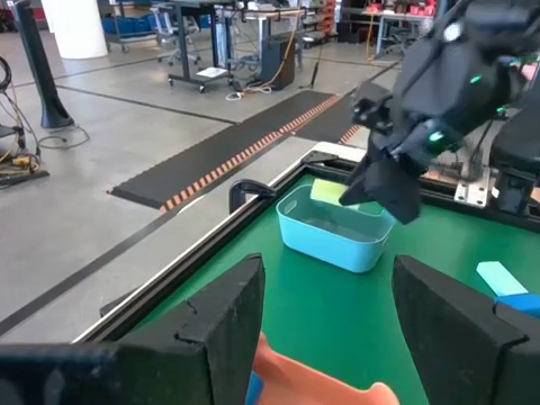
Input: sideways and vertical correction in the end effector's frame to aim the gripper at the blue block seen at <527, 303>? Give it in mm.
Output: Right: 260 millimeters, down: 198 millimeters
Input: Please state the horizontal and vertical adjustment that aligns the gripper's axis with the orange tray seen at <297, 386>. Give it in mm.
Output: Left: 10 millimeters, down: 207 millimeters
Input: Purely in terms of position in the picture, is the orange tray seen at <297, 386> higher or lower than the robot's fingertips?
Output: Lower
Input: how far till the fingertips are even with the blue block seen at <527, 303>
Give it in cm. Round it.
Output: About 27 centimeters
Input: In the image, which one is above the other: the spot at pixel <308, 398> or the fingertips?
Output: The fingertips
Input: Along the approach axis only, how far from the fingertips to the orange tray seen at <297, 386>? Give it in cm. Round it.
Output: About 15 centimeters
